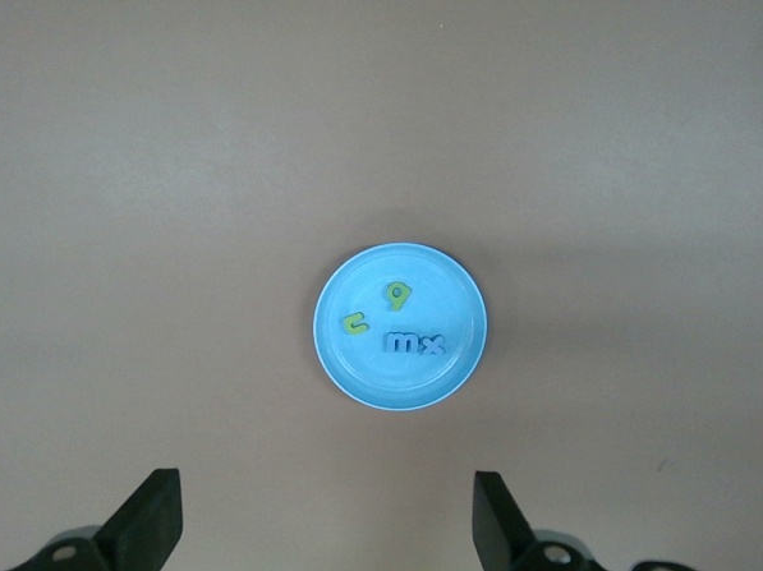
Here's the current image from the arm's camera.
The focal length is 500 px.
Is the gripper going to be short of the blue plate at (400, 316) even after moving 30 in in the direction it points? No.
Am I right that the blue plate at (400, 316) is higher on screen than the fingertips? Yes.
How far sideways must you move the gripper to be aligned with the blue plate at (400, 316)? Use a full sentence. The left-right offset of the blue plate at (400, 316) with respect to the end effector is 2.4 in right.
